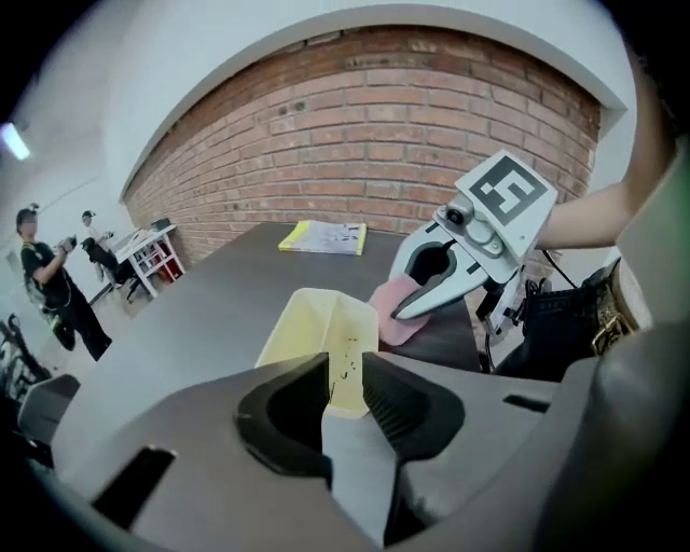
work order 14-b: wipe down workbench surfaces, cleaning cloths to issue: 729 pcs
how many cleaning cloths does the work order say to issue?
729 pcs
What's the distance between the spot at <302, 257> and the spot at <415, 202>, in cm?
The distance is about 40.7 cm.
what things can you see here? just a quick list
table, yellow container, pink item, grippers, brick wall, people, black bag
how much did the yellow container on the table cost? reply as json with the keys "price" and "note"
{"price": null, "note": "can't tell the price from a photo"}
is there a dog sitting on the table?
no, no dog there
